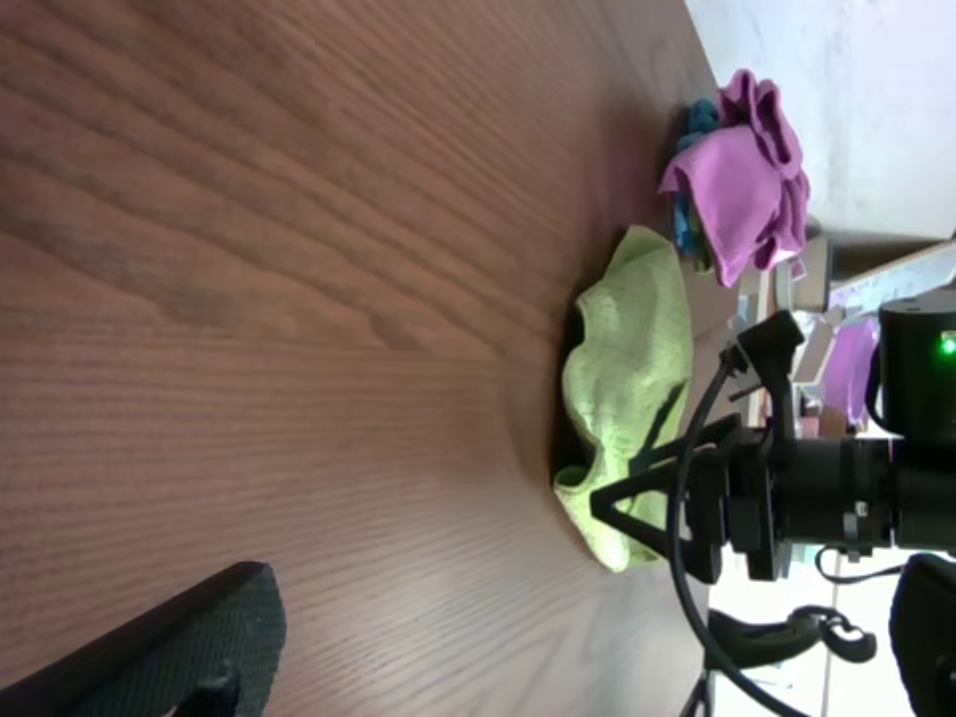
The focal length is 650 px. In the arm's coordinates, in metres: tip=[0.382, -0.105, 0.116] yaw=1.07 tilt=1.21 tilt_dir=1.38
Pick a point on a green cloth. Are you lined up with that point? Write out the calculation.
Green cloth: pixel (624, 377)
Going straight down, the gripper lands at: (33, 469)
Offset right in the picture ≈ 0.326 m
Offset up in the picture ≈ -0.036 m (measured parallel to the ground, though from here the point appears above the landing spot)
Picture right, in the arm's axes = (cos(yaw), sin(yaw)) = (cos(1.07), sin(1.07)) = (0.480, 0.877)
Picture up, in the arm's axes = (-sin(yaw), cos(yaw)) = (-0.877, 0.480)
Move = offset right × picture right + offset up × picture up = 0.326 × (0.480, 0.877) + (-0.036) × (-0.877, 0.480) = (0.188, 0.269) m
New position = tip + move = (0.382, -0.105) + (0.188, 0.269) = (0.570, 0.164) m
Length of the move = √(0.188² + 0.269²) = 0.328 m
Lined up (within 0.02 m)? 0.328 ≥ 0.02, so no
